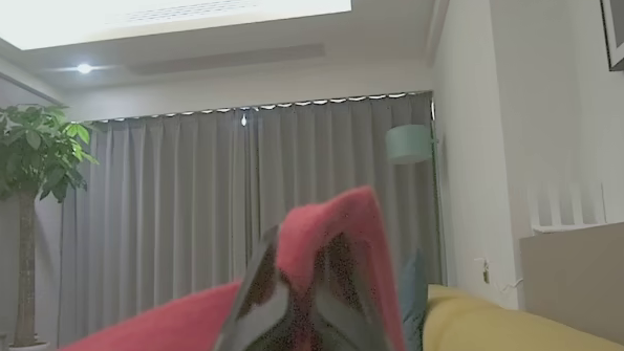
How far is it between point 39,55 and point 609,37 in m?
3.501

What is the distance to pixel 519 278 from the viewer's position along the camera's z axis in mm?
1772

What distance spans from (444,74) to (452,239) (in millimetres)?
1035

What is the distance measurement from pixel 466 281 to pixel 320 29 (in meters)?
1.851

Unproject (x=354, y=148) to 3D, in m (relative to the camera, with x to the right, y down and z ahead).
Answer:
(0.323, -0.203, 3.925)

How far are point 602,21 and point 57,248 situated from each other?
3946 millimetres

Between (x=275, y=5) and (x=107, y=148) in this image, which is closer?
(x=275, y=5)

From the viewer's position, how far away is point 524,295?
174.6 centimetres

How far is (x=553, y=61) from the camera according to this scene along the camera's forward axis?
1888 millimetres

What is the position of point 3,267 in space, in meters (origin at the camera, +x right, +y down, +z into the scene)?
(-2.068, 0.619, 3.372)

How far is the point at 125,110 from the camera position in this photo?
4171 mm

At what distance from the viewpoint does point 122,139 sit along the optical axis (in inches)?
164.09

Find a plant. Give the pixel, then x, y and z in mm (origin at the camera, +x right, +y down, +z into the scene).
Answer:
[25,157], at (-1810, -113, 3219)

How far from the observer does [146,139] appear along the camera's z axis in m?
4.139

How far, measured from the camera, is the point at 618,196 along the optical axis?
1584mm

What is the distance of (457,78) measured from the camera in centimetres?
276.6

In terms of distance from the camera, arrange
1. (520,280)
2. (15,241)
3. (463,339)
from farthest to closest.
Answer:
(15,241) > (520,280) > (463,339)

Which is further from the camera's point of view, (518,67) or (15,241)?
(15,241)
